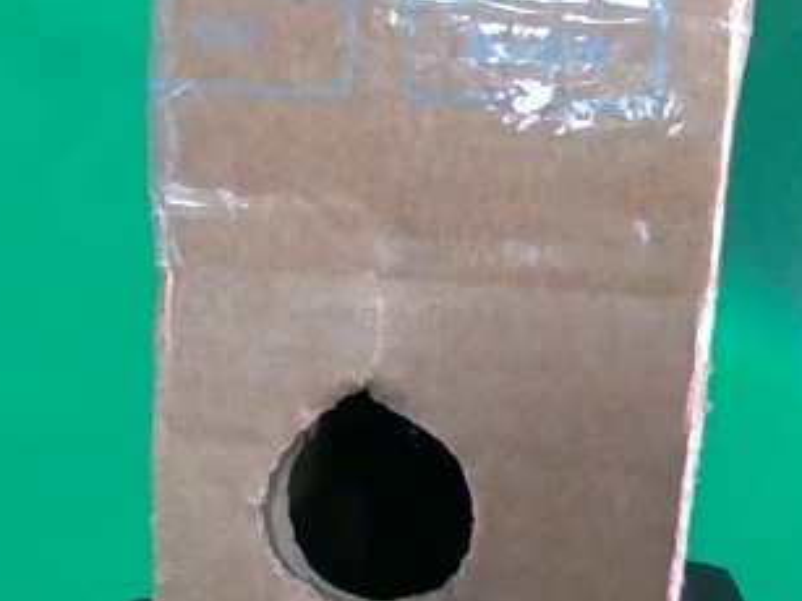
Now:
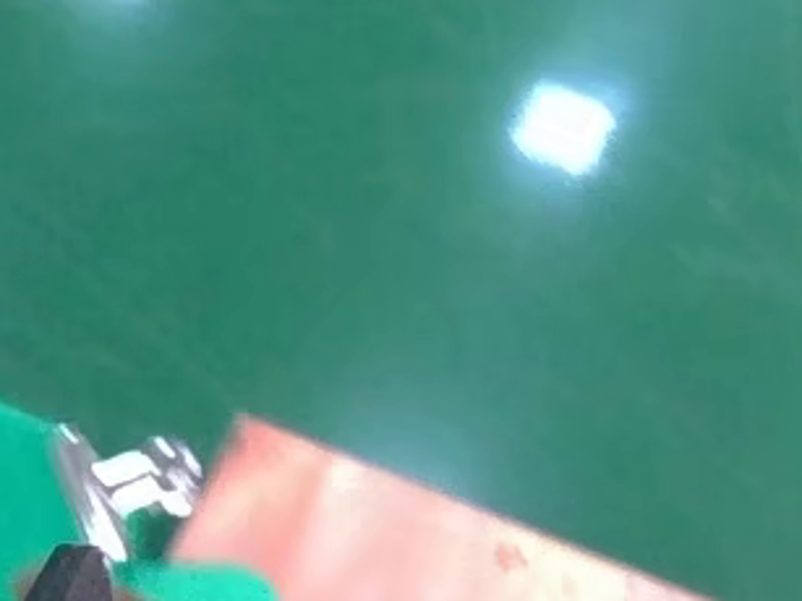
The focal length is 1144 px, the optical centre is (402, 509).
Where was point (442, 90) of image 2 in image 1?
out of view
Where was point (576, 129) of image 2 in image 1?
out of view
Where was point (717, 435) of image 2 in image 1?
out of view
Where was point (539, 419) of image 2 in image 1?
out of view
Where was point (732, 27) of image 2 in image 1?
out of view
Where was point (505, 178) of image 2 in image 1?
out of view
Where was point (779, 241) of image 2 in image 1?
out of view
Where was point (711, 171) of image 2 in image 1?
out of view
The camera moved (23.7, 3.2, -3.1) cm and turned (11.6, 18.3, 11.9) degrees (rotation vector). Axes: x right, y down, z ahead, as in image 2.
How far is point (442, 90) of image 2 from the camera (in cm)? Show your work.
In image 1: out of view, so can't triangulate
Estimated depth ≈ 66.7 cm
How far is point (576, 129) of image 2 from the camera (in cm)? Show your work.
In image 1: out of view, so can't triangulate
Estimated depth ≈ 67.0 cm
